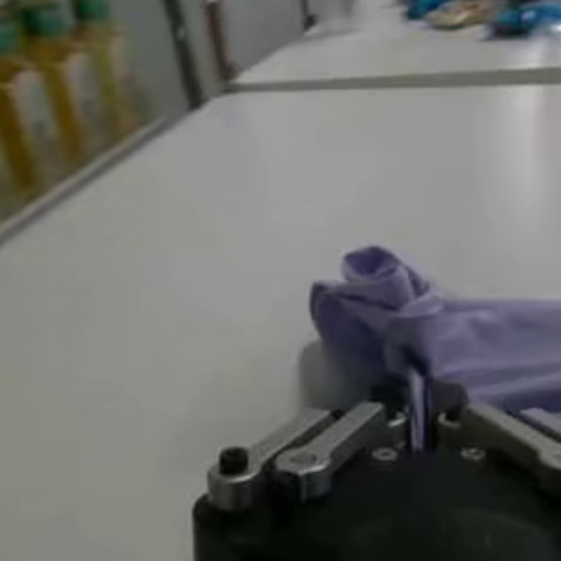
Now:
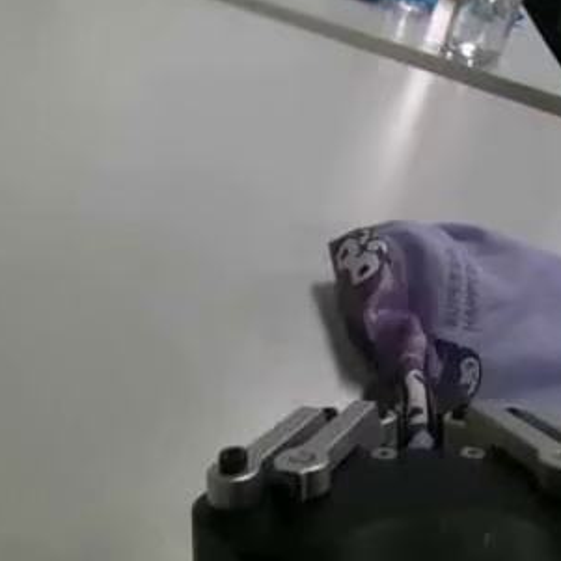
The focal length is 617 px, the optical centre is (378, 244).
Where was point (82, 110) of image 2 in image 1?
[362, 233]
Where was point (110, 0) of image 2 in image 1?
[318, 123]
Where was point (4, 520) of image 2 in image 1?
out of view
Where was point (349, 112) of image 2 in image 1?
out of view
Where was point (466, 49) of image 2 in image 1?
out of view
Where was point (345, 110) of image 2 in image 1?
out of view
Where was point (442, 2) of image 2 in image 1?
out of view
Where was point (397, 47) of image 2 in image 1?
out of view
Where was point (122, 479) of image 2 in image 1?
out of view
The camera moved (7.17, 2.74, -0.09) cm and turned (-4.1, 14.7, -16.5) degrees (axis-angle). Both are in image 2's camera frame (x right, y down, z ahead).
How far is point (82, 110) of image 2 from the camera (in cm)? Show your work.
In image 1: (362, 233)
Lens distortion: small
Without the rotation = (362, 233) rotated by (4.1, -14.7, 16.5) degrees = (211, 160)
Parallax in x = 211 - 82 = 129 px
Pixels from centre = 211 - 378 = -167 px
Depth = (focal length · move right - pixels from centre · move ahead) / parallax = (617 · 7.17 - (-167) · (-0.09)) / 129 = (4423.89 - 15.03) / 129 = 4408.86 / 129 = 34.2 cm
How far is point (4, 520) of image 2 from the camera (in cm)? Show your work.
In image 1: out of view, so can't triangulate
Depth ≈ 15.4 cm
